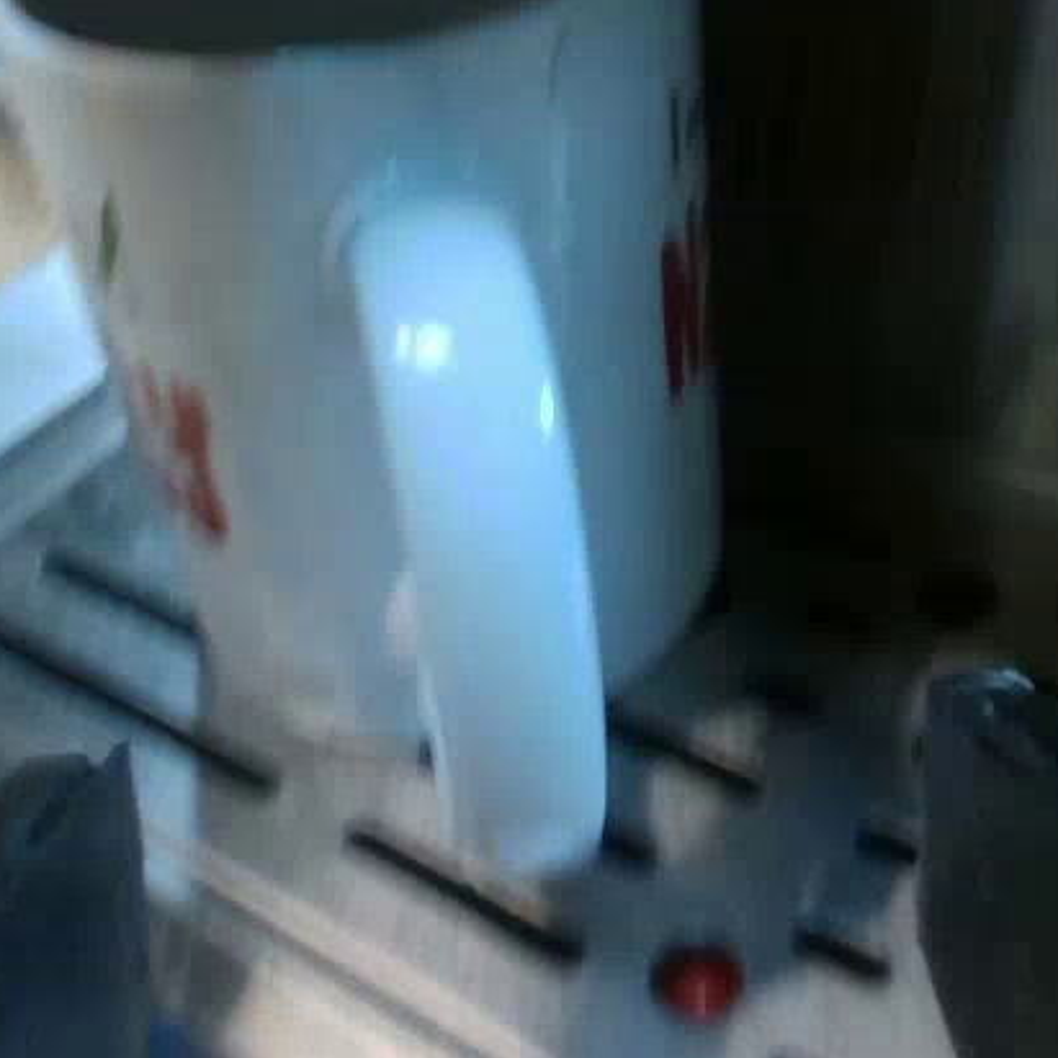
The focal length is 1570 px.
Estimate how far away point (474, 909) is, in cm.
18.5
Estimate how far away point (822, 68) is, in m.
0.213
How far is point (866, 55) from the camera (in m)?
0.208
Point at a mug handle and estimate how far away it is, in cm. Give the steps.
Pixel: (480, 552)
Opposite edges: (404, 548), (582, 520)
Apparent size = √((582 − 404)² + (548 − 520)²) = 180 px
Real size ≈ 1.6 cm
Depth = focal length × real size ÷ apparent size = 1570 × 1.6 ÷ 180 = 14.0 cm
